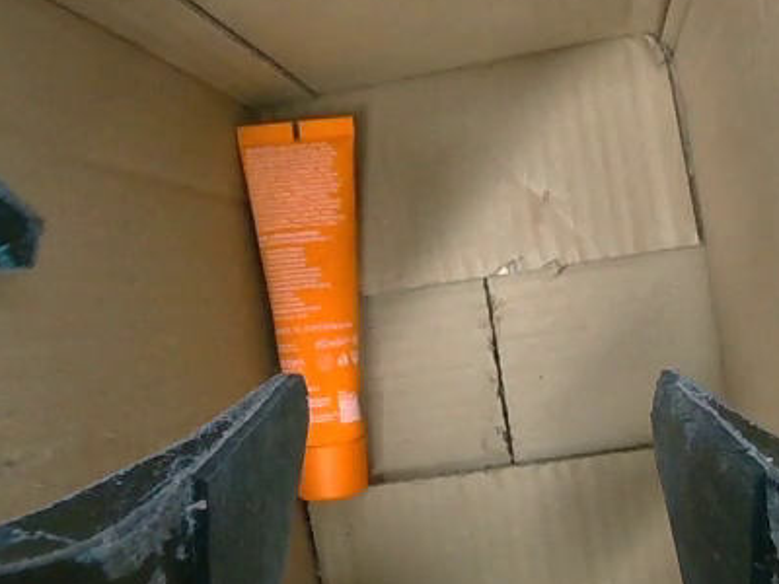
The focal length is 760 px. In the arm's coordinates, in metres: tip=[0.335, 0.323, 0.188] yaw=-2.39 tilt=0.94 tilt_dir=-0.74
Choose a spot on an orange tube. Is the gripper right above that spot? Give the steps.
Orange tube: pixel (302, 298)
Spot straight below the gripper: (524, 362)
Gap right in the image ≈ -0.085 m
Gap up in the image ≈ 0.026 m
Image right, in the arm's axes = (cos(yaw), sin(yaw)) = (cos(-2.39), sin(-2.39)) = (-0.731, -0.683)
Image up, in the arm's axes = (-sin(yaw), cos(yaw)) = (0.683, -0.731)
Move = gap right × image right + gap up × image up = -0.085 × (-0.731, -0.683) + 0.026 × (0.683, -0.731) = (0.080, 0.039) m
New position = tip + move = (0.335, 0.323) + (0.080, 0.039) = (0.415, 0.362) m
Distance to move = √(0.080² + 0.039²) = 0.089 m
Lined up (within 0.02 m)? 0.089 ≥ 0.02, so no
